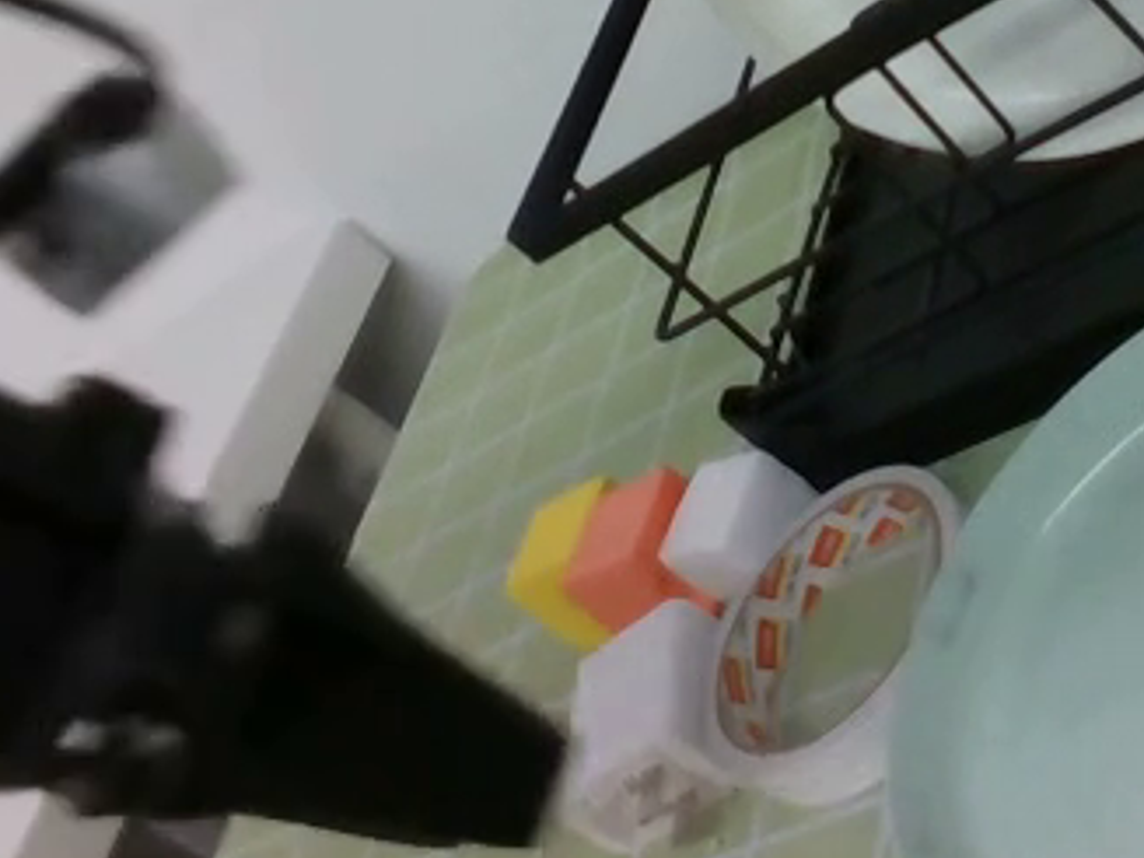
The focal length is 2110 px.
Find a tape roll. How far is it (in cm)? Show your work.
Location: (883, 523)
Opposite edges: (774, 793), (873, 472)
Apparent size = √((873 - 774)² + (793 - 472)²) = 336 px
Physical size ≈ 9.0 cm
Depth = focal length × physical size / apparent size = 2110 × 9.0 / 336 = 56.5 cm
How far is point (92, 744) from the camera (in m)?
0.329
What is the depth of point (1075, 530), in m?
0.504
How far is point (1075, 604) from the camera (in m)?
0.489
